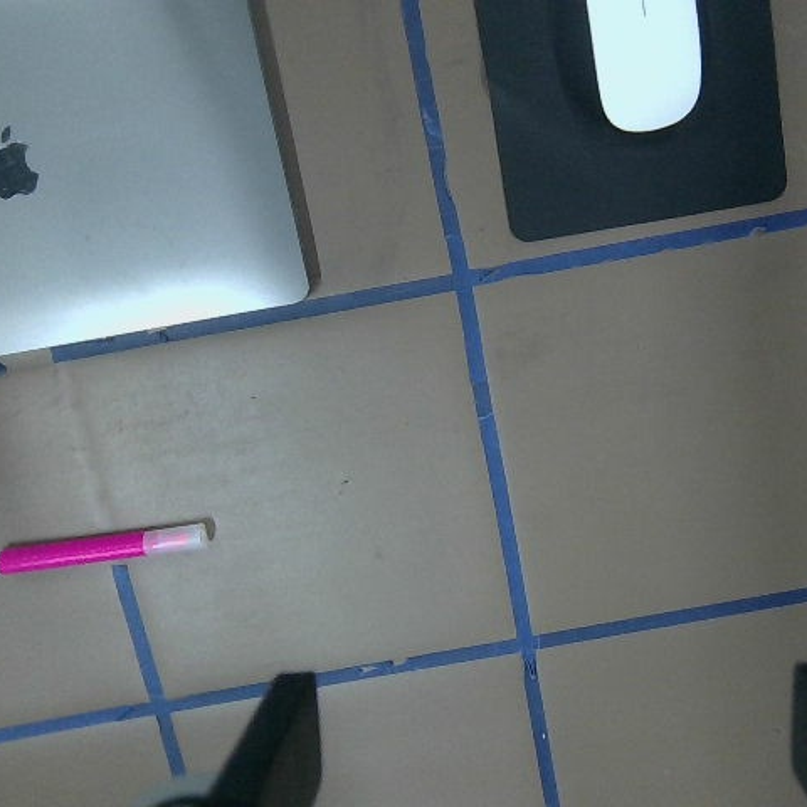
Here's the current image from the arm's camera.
Q: left or right of the jaws: the mouse
Options: right | left
A: right
Q: find the forward offset of the mouse from the fingertips along the gripper's pointing direction
Options: 7.9 inches | 11.8 inches
A: 11.8 inches
Q: Am I supposed to move up or down in my camera frame to point at the mouse?
Options: down | up
A: up
